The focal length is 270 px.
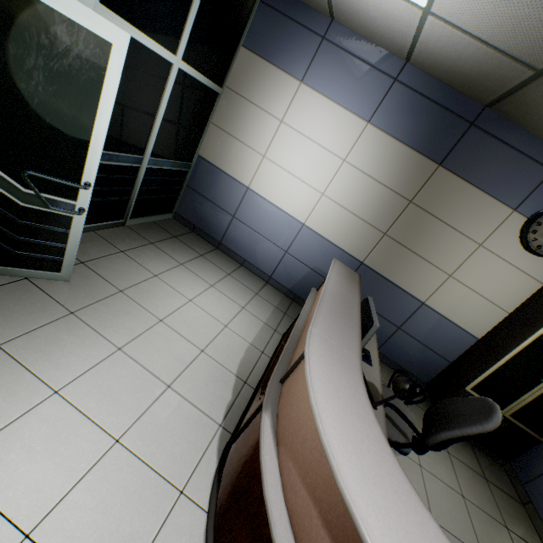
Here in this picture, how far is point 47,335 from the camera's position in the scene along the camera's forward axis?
1977 millimetres

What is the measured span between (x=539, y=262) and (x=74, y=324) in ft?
16.2

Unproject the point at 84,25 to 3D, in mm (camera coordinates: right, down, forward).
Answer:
(-1061, -1397, 1539)

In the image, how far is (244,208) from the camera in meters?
4.16

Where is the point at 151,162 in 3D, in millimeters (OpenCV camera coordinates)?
(-1498, -1360, 3387)

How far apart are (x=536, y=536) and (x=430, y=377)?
175 centimetres

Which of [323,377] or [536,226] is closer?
[323,377]

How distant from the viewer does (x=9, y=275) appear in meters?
2.18

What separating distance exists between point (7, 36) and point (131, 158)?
163 cm

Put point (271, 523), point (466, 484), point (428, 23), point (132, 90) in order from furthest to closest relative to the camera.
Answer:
1. point (466, 484)
2. point (132, 90)
3. point (428, 23)
4. point (271, 523)

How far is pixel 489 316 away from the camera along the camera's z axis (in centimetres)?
359

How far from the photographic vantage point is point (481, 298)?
140 inches

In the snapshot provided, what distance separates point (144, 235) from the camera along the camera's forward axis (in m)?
3.69

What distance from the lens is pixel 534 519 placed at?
9.77ft

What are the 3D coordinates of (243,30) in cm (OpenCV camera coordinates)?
(-36, -304, 342)

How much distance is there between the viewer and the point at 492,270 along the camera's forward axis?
11.2 ft

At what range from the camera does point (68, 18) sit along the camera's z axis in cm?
151

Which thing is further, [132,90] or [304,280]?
[304,280]

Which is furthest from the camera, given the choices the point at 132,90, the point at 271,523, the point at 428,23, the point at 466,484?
the point at 466,484

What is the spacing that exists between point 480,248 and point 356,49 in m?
2.83

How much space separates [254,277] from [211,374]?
207 cm

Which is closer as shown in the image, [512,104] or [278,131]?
[512,104]

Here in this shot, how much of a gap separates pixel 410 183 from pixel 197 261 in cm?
299
